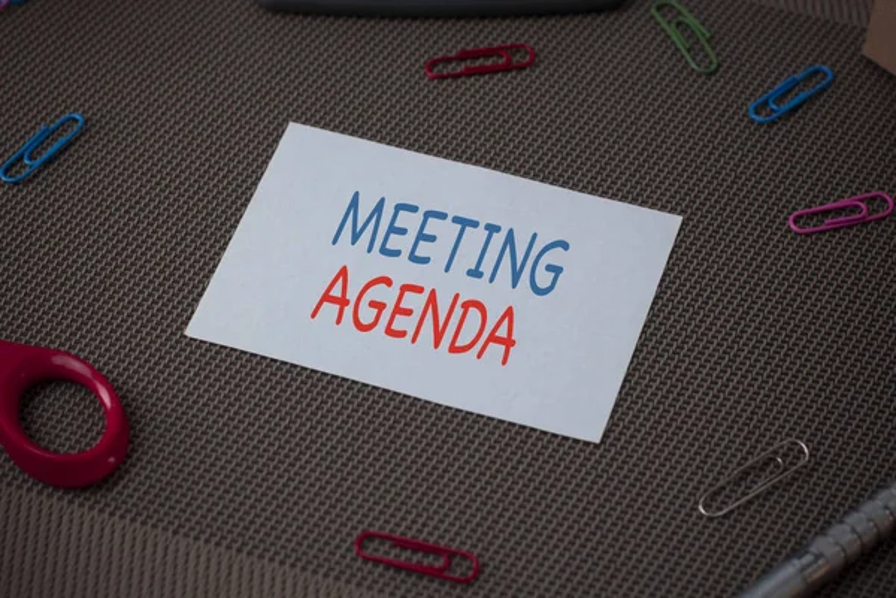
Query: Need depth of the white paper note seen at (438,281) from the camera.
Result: About 0.384m.
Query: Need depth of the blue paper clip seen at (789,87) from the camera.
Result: About 0.405m.
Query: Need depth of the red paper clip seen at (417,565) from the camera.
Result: About 0.360m.
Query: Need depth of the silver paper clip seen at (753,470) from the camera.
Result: About 0.370m.
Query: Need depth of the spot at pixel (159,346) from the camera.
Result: About 0.380m.
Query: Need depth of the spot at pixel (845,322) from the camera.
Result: About 0.383m.
